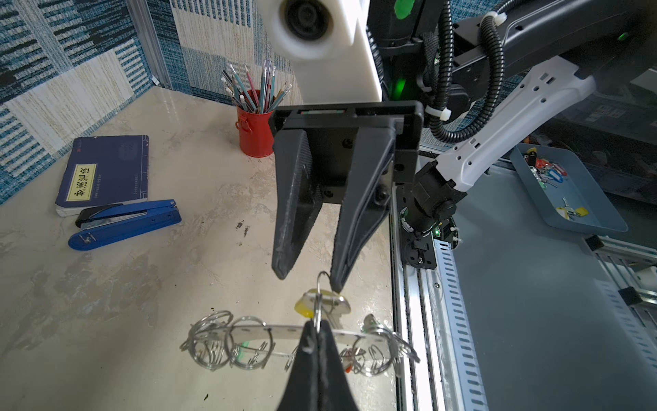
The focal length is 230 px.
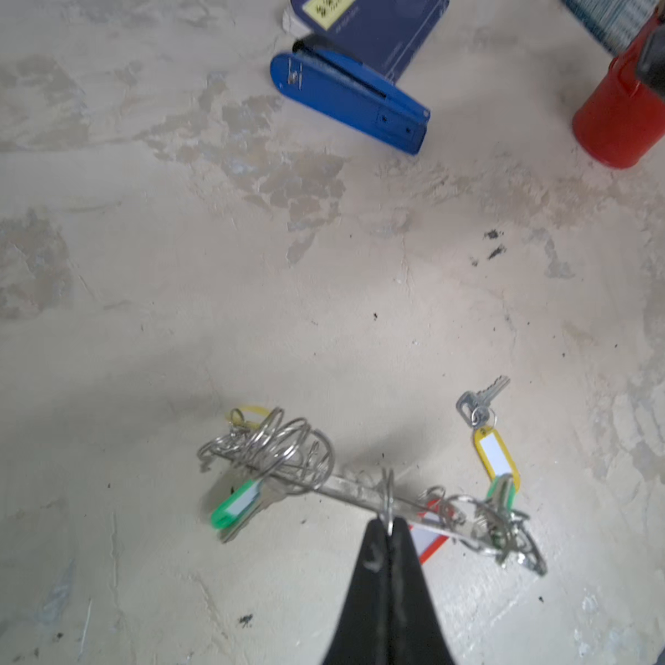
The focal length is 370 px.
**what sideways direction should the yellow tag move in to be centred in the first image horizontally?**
right

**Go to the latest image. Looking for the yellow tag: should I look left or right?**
right

